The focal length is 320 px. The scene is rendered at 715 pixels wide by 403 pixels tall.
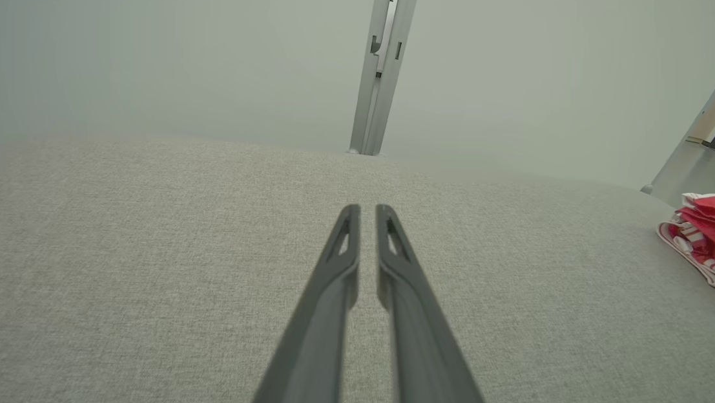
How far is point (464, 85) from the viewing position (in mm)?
738

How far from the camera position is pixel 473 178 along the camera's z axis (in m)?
0.460

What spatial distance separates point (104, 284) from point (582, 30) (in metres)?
0.960

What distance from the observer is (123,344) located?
0.179 meters

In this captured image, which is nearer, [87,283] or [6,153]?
[87,283]

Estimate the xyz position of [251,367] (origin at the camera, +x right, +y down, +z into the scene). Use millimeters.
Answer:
(-62, 97, 183)

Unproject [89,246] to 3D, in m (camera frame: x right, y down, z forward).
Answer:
(-0.202, 0.034, 0.232)

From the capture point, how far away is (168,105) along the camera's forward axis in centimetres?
67.8

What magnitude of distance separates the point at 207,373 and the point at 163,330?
1.61 inches

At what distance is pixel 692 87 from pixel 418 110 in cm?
79.1

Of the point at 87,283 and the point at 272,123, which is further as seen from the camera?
the point at 272,123

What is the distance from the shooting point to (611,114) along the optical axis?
837mm

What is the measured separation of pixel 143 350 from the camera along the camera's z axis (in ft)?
0.588

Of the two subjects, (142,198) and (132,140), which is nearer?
(142,198)

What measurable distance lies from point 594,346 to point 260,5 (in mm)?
719

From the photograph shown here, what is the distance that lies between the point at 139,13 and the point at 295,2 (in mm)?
296

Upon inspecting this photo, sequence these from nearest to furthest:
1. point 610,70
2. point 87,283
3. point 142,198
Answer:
point 87,283
point 142,198
point 610,70

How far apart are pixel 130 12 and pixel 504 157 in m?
0.916

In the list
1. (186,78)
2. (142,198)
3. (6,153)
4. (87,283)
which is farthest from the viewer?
(186,78)

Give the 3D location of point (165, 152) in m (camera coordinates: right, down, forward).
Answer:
(-0.230, -0.058, 0.373)

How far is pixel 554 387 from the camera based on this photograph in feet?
0.679

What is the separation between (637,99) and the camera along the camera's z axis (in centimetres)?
82.2

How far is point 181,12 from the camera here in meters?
0.589
